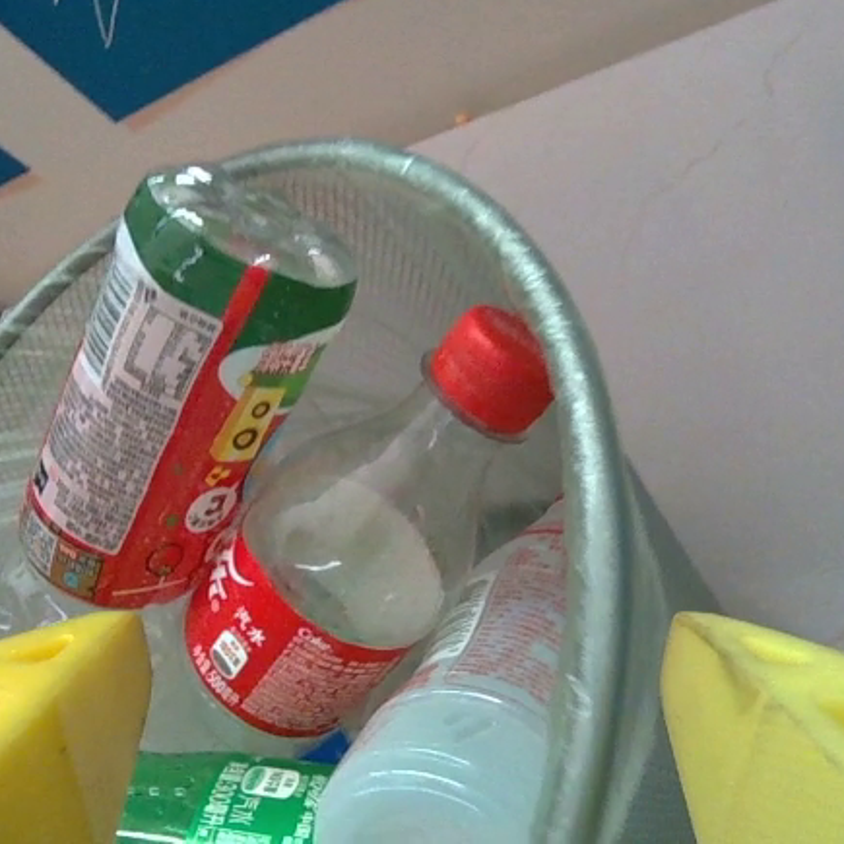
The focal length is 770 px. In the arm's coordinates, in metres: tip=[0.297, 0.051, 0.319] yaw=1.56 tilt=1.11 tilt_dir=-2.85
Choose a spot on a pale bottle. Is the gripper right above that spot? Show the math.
Pale bottle: pixel (458, 709)
Going straight down, the gripper lands at: (782, 790)
Offset right in the picture ≈ -0.024 m
Offset up in the picture ≈ 0.003 m
Picture right, in the arm's axes = (cos(yaw), sin(yaw)) = (cos(1.56), sin(1.56)) = (0.011, 1.000)
Picture up, in the arm's axes = (-sin(yaw), cos(yaw)) = (-1.000, 0.011)
Move = offset right · picture right + offset up · picture up = -0.024 · (0.011, 1.000) + 0.003 · (-1.000, 0.011) = (-0.003, -0.024) m
Goal = tip + move = (0.297, 0.051) + (-0.003, -0.024) = (0.294, 0.027) m
Length of the move = √((-0.003)² + (-0.024)²) = 0.024 m
Lined up (within 0.02 m)? 0.024 ≥ 0.02, so no
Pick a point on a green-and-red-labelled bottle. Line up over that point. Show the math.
Green-and-red-labelled bottle: pixel (167, 418)
Going straight down, the gripper lands at: (782, 790)
Offset right in the picture ≈ -0.086 m
Offset up in the picture ≈ 0.070 m
Picture right, in the arm's axes = (cos(yaw), sin(yaw)) = (cos(1.56), sin(1.56)) = (0.011, 1.000)
Picture up, in the arm's axes = (-sin(yaw), cos(yaw)) = (-1.000, 0.011)
Move = offset right · picture right + offset up · picture up = -0.086 · (0.011, 1.000) + 0.070 · (-1.000, 0.011) = (-0.071, -0.085) m
Goal = tip + move = (0.297, 0.051) + (-0.071, -0.085) = (0.226, -0.034) m
Length of the move = √((-0.071)² + (-0.085)²) = 0.111 m
Lined up before moving (within 0.02 m)? 0.111 ≥ 0.02, so no
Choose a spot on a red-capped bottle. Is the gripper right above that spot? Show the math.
Red-capped bottle: pixel (361, 553)
Going straight down, the gripper lands at: (782, 790)
Offset right in the picture ≈ -0.052 m
Offset up in the picture ≈ 0.041 m
Picture right, in the arm's axes = (cos(yaw), sin(yaw)) = (cos(1.56), sin(1.56)) = (0.011, 1.000)
Picture up, in the arm's axes = (-sin(yaw), cos(yaw)) = (-1.000, 0.011)
Move = offset right · picture right + offset up · picture up = -0.052 · (0.011, 1.000) + 0.041 · (-1.000, 0.011) = (-0.042, -0.052) m
Goal = tip + move = (0.297, 0.051) + (-0.042, -0.052) = (0.255, -0.001) m
Length of the move = √((-0.042)² + (-0.052)²) = 0.067 m
Lined up (within 0.02 m)? 0.067 ≥ 0.02, so no
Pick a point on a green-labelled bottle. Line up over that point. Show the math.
Green-labelled bottle: pixel (216, 811)
Going straight down, the gripper lands at: (782, 790)
Offset right in the picture ≈ -0.094 m
Offset up in the picture ≈ -0.014 m
Picture right, in the arm's axes = (cos(yaw), sin(yaw)) = (cos(1.56), sin(1.56)) = (0.011, 1.000)
Picture up, in the arm's axes = (-sin(yaw), cos(yaw)) = (-1.000, 0.011)
Move = offset right · picture right + offset up · picture up = -0.094 · (0.011, 1.000) + (-0.014) · (-1.000, 0.011) = (0.013, -0.094) m
Goal = tip + move = (0.297, 0.051) + (0.013, -0.094) = (0.310, -0.043) m
Length of the move = √(0.013² + (-0.094)²) = 0.095 m
Lined up before moving (within 0.02 m)? 0.095 ≥ 0.02, so no
